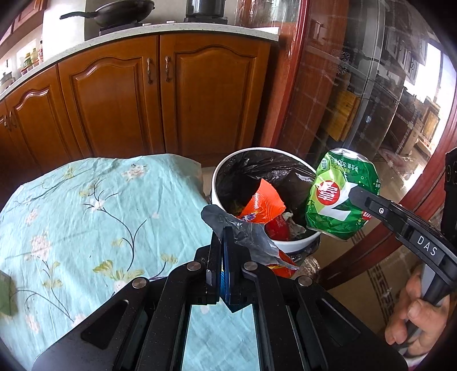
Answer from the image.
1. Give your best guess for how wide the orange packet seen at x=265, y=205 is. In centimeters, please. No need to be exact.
2 cm
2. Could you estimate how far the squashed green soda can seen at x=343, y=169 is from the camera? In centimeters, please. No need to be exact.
14 cm
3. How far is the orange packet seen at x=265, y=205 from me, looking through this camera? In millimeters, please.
123 mm
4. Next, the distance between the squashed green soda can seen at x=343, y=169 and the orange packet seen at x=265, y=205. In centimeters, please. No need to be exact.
9 cm
